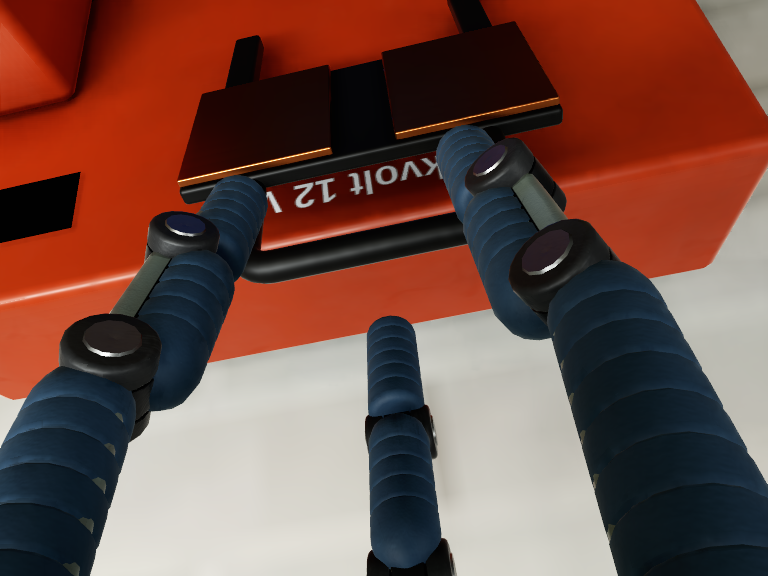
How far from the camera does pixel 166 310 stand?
4.25 inches

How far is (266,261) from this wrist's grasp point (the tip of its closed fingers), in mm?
56

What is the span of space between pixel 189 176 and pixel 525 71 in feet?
0.481

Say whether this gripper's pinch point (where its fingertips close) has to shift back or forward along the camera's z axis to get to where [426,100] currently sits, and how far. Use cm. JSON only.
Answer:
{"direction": "forward", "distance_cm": 8.5}

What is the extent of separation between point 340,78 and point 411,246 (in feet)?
0.411

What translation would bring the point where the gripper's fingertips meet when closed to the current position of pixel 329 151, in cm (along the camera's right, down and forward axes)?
(-1.7, -4.6, 7.6)

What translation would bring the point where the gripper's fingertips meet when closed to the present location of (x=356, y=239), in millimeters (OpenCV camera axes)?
(-4, -8, 40)

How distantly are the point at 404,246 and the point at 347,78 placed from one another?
0.123m

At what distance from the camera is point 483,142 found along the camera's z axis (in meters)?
0.147

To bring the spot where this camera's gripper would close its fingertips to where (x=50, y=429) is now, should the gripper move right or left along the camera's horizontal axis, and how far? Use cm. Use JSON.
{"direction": "left", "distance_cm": 3.9}

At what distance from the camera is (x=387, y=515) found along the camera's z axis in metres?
0.131

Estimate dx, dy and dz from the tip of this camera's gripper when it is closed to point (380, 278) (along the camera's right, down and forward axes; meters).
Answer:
(0.003, 0.004, 0.169)

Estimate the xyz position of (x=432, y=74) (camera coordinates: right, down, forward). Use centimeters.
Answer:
(2.1, -9.5, 26.6)

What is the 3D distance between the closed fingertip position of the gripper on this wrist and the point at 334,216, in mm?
137

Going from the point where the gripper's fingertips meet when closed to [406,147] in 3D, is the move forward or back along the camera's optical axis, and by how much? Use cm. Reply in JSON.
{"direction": "forward", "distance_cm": 7.6}

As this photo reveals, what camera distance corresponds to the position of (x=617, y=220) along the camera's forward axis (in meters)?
0.315

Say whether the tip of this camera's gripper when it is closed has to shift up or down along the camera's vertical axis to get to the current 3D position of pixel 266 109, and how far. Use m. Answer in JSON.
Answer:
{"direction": "up", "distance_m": 0.072}

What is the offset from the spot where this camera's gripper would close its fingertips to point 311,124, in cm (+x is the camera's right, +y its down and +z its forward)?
(-2.6, -6.1, 9.1)

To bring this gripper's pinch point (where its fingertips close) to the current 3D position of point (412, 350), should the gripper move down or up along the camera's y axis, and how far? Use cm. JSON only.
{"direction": "down", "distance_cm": 2.8}

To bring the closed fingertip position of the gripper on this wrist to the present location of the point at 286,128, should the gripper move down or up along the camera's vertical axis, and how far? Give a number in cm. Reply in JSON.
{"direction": "up", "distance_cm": 6.0}
